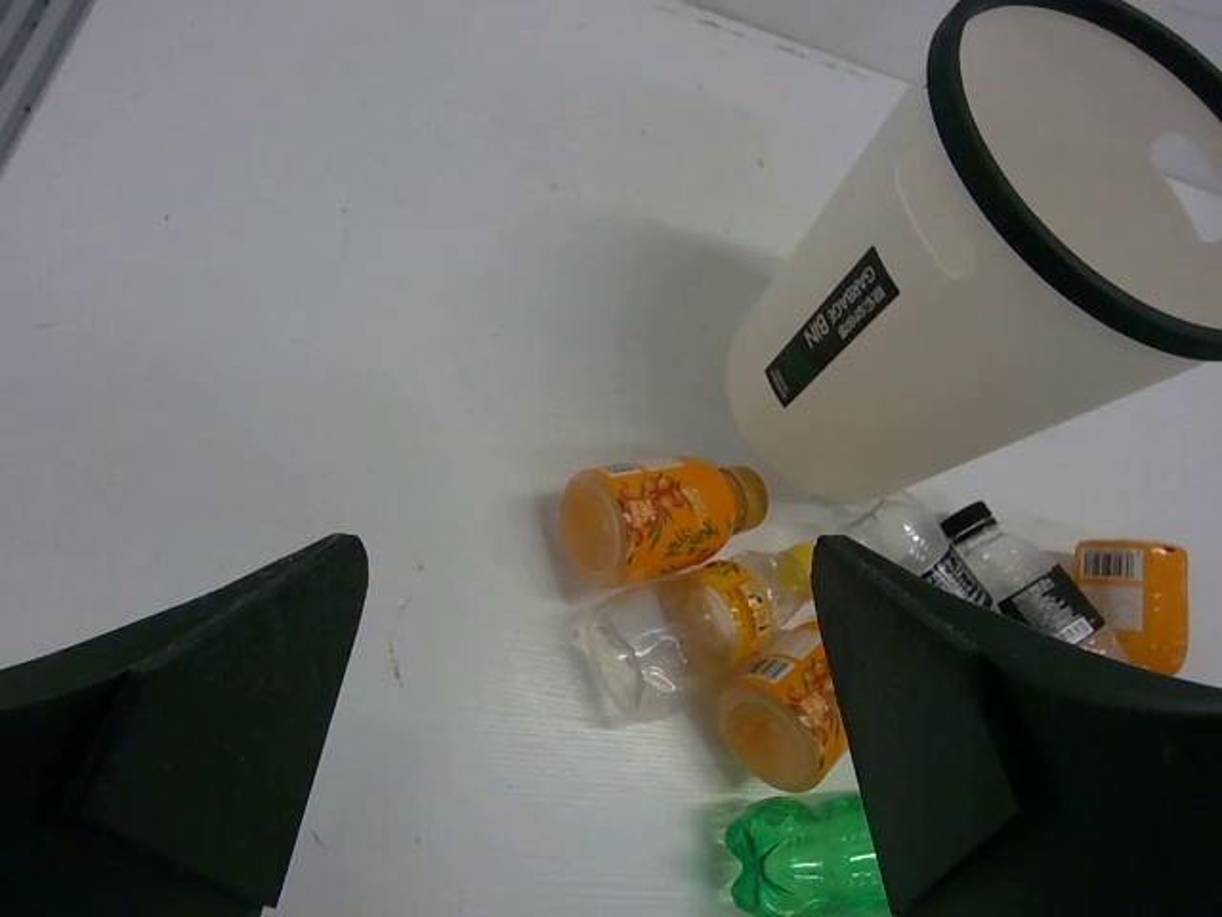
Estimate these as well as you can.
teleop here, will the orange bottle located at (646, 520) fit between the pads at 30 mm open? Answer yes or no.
No.
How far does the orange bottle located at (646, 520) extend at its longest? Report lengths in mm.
122
